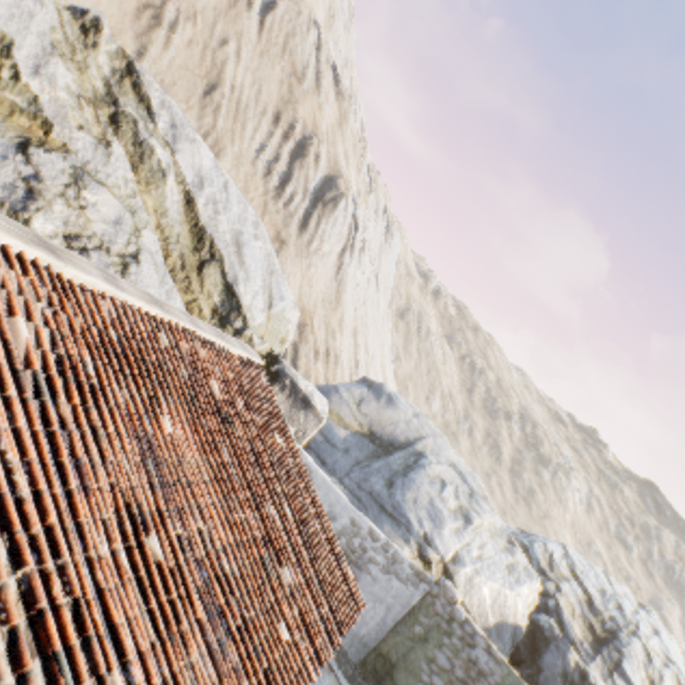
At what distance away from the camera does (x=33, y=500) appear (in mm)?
4208

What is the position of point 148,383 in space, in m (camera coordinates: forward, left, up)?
(6.62, 1.86, -0.37)

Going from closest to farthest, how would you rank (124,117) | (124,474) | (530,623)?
(124,474) < (124,117) < (530,623)

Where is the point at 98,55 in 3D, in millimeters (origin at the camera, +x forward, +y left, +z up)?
(16630, 6009, 7093)

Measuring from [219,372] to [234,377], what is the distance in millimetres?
713

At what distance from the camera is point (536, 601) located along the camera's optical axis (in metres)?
22.6

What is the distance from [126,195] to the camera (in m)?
15.4

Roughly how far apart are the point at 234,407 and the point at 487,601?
1386 centimetres

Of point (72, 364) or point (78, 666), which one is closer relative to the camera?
point (78, 666)

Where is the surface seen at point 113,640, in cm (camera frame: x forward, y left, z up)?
(433, 140, -180)

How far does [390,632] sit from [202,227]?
11.3 meters

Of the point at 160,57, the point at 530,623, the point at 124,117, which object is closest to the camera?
the point at 124,117

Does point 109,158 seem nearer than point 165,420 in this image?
No

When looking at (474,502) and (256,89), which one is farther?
(256,89)

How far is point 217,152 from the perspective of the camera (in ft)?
128

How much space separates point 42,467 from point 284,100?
47.0 meters

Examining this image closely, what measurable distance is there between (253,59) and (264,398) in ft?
133

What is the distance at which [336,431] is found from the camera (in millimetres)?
21848

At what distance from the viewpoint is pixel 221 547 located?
257 inches

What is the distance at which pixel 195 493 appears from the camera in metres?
6.49

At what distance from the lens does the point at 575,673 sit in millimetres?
20213

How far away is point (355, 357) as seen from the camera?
46.6 metres

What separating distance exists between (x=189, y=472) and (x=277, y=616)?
69.6 inches
